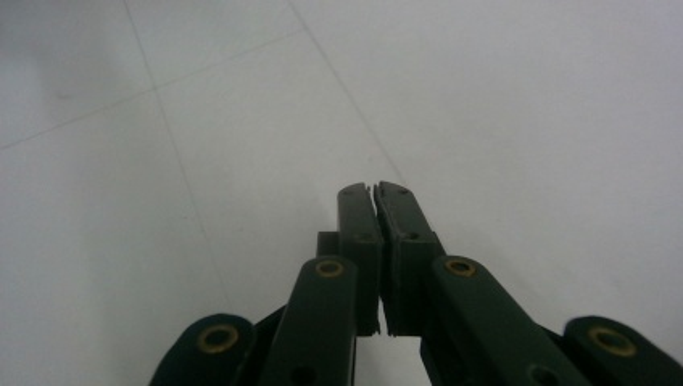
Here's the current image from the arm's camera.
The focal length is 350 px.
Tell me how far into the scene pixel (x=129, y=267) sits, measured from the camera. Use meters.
Somewhere near 0.152 m.
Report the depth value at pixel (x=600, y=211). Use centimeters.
I'd say 15.1 cm.
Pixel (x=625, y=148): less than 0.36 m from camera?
yes
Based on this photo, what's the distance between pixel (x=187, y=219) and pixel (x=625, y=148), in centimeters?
Close to 20.6 cm.
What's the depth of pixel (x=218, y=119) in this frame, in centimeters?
17.9 cm or so.
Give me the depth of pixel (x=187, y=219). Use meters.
0.159 m.
